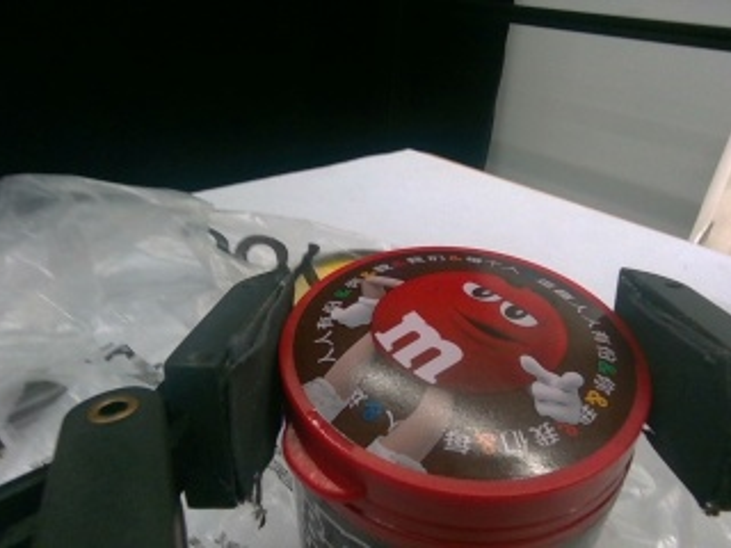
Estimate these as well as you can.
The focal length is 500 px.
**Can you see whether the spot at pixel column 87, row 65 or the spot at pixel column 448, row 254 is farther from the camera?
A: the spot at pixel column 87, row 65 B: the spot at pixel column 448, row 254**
A

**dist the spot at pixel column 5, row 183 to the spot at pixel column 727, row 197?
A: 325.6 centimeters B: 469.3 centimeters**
A

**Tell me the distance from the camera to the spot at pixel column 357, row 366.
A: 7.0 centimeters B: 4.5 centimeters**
A

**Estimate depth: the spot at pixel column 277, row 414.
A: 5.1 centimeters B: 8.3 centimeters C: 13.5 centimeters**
B

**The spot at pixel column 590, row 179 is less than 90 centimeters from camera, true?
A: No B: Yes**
A

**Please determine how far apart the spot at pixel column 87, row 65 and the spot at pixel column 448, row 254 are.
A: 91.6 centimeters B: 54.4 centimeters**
A

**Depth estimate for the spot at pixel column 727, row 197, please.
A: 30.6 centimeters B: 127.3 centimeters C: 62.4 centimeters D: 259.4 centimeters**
D

